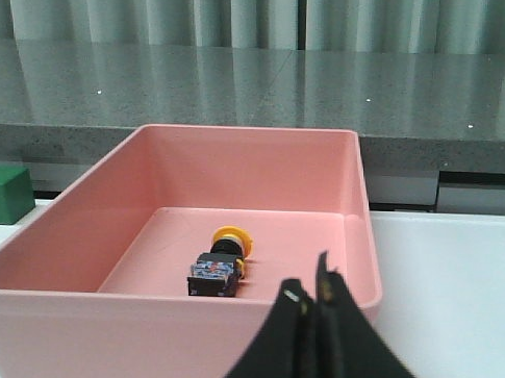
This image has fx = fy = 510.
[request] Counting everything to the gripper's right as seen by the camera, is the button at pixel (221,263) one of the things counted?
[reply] no
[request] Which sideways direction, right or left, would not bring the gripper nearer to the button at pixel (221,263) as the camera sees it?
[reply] right
